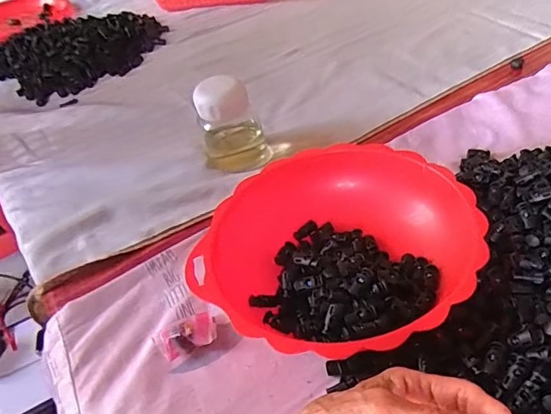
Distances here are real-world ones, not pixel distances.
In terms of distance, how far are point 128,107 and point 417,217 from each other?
20.52 inches

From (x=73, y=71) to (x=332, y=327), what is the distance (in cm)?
71.4

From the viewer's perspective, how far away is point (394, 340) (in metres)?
0.33

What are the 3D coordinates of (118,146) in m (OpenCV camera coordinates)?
(-0.218, -0.082, 0.708)

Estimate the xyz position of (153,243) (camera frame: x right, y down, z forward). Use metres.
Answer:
(-0.135, 0.043, 0.550)

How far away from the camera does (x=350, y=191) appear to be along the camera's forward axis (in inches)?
18.72

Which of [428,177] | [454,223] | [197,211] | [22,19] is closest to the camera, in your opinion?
[454,223]

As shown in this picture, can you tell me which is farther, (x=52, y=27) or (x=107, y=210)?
(x=52, y=27)

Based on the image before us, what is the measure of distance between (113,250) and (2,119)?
0.40 m

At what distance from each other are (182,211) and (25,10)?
84.8 cm

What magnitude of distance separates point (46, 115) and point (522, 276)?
722mm

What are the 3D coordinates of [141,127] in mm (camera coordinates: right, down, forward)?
(-193, -114, 733)

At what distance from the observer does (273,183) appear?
0.49m

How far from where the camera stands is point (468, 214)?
39.5 centimetres

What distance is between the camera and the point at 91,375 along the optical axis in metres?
0.44

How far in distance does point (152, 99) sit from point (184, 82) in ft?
0.20

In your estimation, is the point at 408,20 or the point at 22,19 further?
the point at 22,19

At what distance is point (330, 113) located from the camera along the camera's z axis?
687mm

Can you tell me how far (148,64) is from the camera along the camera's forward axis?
2.921ft

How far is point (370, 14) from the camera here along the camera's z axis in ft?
2.98

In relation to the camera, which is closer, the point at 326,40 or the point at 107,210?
the point at 107,210

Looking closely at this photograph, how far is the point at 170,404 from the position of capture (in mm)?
394

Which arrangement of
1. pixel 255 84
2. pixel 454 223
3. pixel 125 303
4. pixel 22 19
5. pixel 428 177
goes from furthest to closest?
pixel 22 19
pixel 255 84
pixel 125 303
pixel 428 177
pixel 454 223
